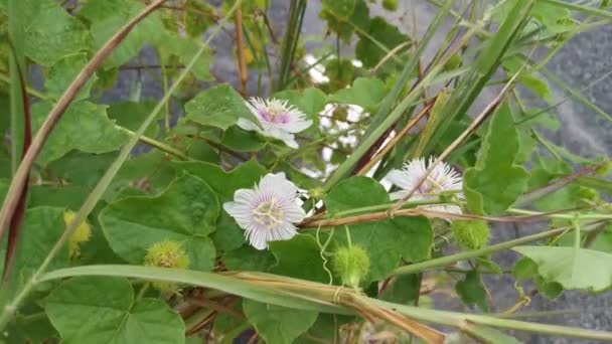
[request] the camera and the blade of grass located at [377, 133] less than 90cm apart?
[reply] yep
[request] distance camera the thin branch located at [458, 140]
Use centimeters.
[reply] Depth: 70cm.
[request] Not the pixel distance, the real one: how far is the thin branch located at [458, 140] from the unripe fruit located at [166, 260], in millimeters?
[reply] It's about 193mm.
